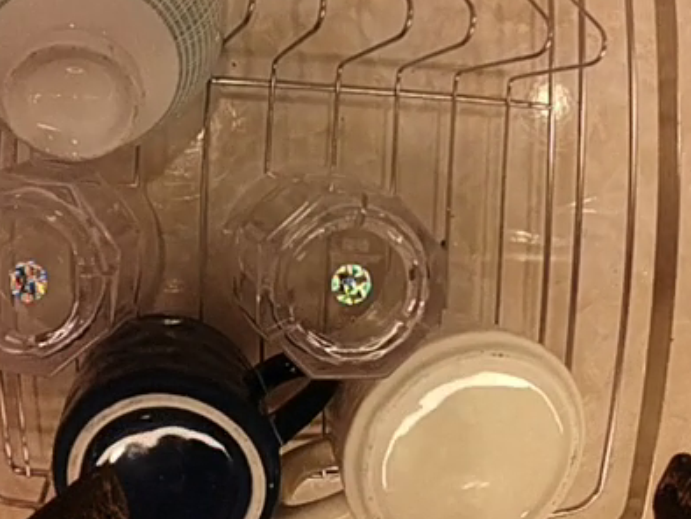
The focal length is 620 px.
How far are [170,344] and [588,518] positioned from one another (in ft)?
1.01

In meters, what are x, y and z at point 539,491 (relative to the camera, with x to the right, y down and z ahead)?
(0.077, 0.096, 0.232)

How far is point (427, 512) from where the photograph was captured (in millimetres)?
222

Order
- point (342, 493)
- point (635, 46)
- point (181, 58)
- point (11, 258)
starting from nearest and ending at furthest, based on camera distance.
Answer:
point (11, 258) < point (181, 58) < point (342, 493) < point (635, 46)

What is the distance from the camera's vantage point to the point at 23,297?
7.12 inches

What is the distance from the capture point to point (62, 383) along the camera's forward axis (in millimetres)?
295

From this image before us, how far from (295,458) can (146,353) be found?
0.08 metres

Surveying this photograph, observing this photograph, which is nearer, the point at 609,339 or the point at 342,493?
the point at 342,493

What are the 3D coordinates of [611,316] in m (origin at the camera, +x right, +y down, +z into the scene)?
(0.164, 0.038, 0.361)

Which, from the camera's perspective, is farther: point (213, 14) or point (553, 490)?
point (553, 490)

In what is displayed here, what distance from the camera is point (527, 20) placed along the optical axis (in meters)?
0.33

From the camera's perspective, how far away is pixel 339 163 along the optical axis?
314mm

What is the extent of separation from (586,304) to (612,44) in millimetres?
162

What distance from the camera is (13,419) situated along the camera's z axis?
0.953 feet

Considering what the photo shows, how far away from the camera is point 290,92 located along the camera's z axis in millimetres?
304

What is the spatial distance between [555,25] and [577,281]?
0.15m

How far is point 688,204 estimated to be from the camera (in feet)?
1.21

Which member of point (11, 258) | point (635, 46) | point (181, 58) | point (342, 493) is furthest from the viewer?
point (635, 46)

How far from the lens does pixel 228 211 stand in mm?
304

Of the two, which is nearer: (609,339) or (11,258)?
(11,258)

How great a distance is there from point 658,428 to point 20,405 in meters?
0.40

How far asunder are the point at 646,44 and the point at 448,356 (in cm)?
26.6

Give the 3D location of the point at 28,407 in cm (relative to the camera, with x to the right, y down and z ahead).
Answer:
(-16.6, 8.0, 29.2)
